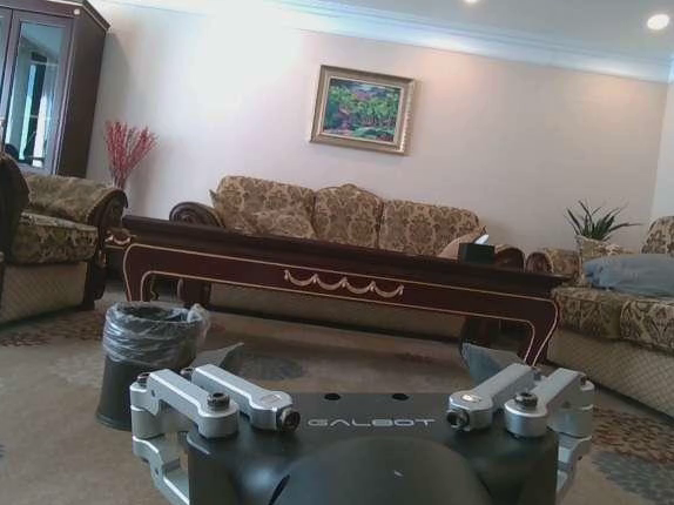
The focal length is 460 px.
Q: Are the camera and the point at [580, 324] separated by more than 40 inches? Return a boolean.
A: true
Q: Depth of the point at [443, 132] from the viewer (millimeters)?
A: ~3837 millimeters
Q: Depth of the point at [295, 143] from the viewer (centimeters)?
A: ~380.0 centimeters
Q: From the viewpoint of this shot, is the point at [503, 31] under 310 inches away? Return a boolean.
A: true
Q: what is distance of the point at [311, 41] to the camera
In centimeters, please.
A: ~379.2 centimeters
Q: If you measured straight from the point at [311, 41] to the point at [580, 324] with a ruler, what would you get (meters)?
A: ~2.973 meters
